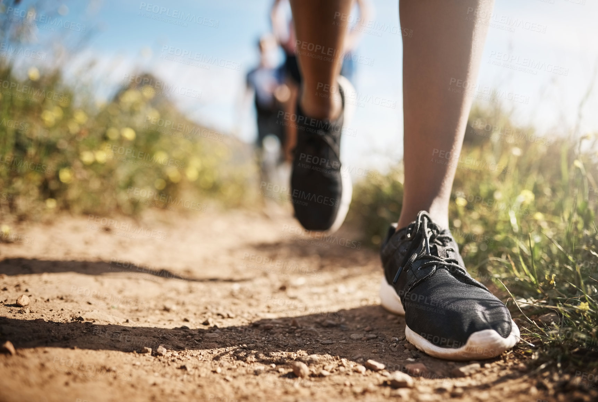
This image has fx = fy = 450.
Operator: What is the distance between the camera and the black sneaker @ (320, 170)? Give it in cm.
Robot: about 69.9 cm
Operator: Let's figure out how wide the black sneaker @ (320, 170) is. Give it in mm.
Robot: about 88 mm
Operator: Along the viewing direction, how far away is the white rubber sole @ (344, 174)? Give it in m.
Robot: about 0.733 m
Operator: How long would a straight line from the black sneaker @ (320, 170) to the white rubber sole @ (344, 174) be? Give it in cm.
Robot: about 5.4 cm
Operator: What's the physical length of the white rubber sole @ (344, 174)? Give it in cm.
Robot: about 25.2 cm
